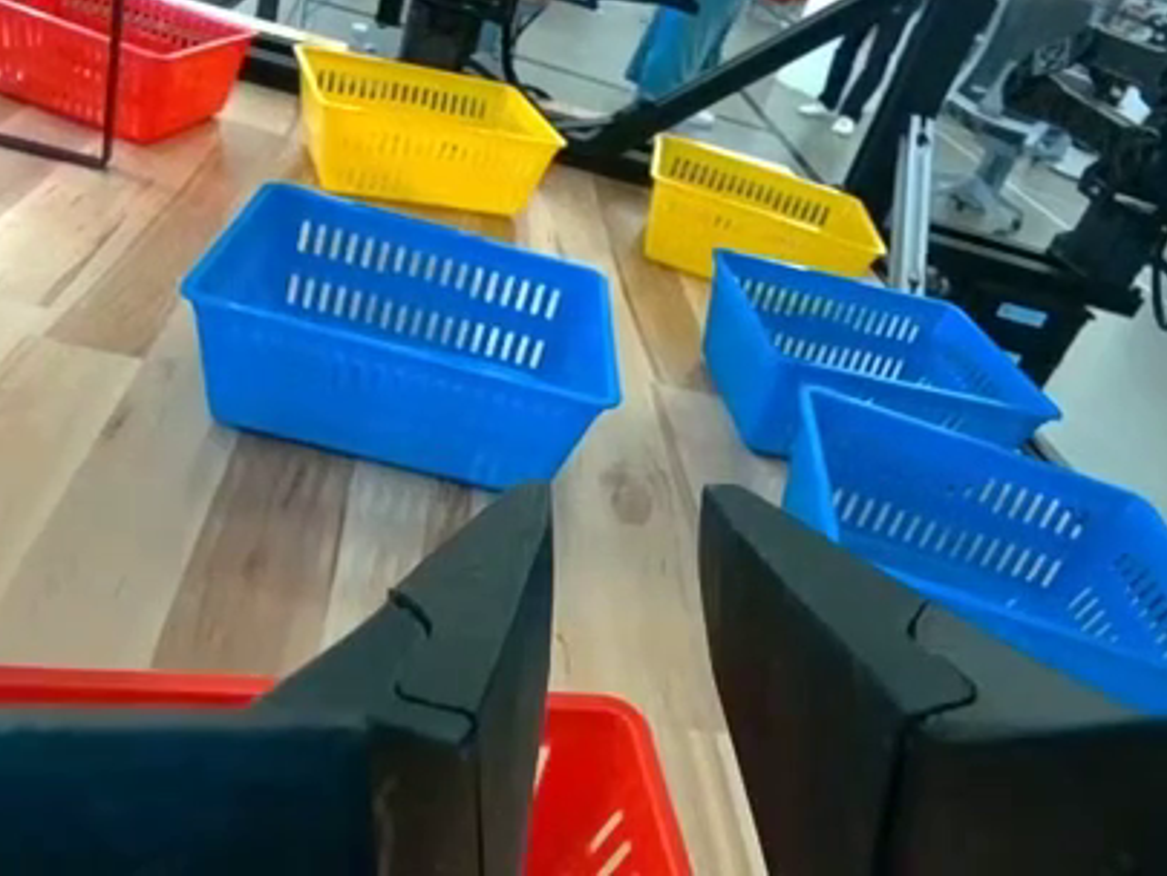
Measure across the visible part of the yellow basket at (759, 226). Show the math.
Physical size ≈ 15.6 cm
Opposite edges: (652, 196), (873, 259)
Size in pixels = √((873 − 652)² + (259 − 196)²) = 230 px
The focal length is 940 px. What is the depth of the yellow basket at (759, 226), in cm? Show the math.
Distance from the camera = focal length × physical size / size in pixels = 940 × 15.6 / 230 = 63.8 cm
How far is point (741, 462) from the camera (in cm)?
43.4
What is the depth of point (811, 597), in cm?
7.5
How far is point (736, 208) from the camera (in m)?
0.608
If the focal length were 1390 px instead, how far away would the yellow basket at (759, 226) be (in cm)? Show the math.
Distance from the camera = focal length × physical size / size in pixels = 1390 × 15.6 / 230 = 94.3 cm
